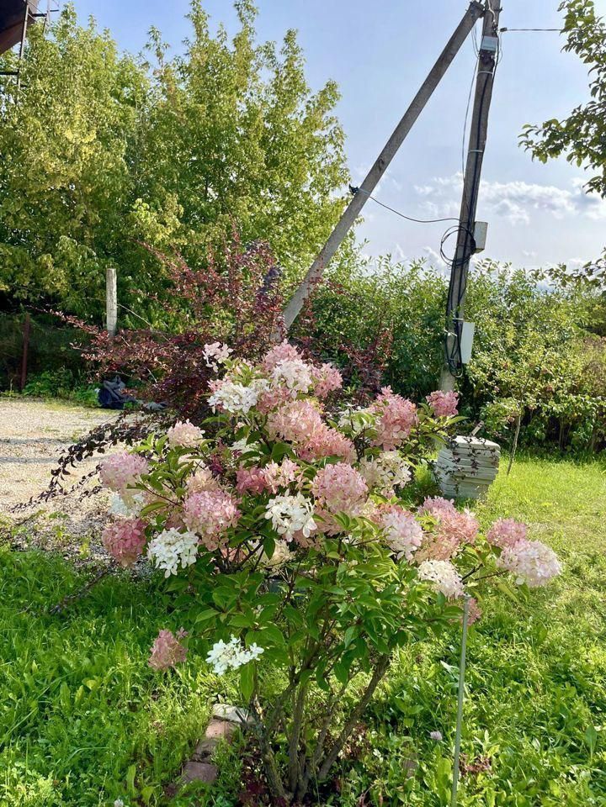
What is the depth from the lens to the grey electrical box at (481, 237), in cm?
475.4
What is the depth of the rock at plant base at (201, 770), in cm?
168.8
